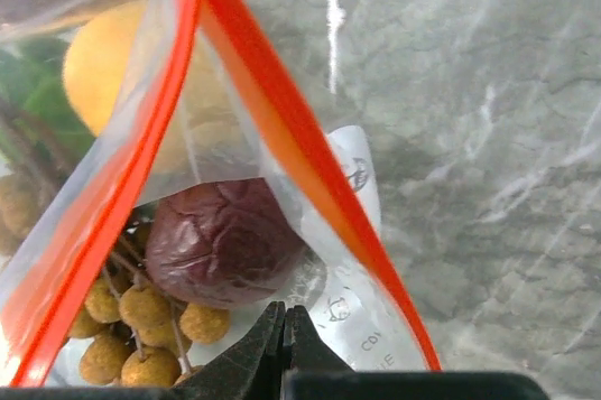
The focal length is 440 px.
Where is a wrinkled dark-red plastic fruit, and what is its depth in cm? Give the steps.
Pixel: (224, 250)
Endpoints: (145, 264), (290, 226)
Span in the image = √((290 − 145)² + (264 − 226)²) = 150 px
Real span ≈ 5.9 cm
Depth = focal length × real span / span in the image = 440 × 5.9 / 150 = 17.3 cm
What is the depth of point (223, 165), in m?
0.170
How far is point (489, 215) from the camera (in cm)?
12.6
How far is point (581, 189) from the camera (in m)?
0.109
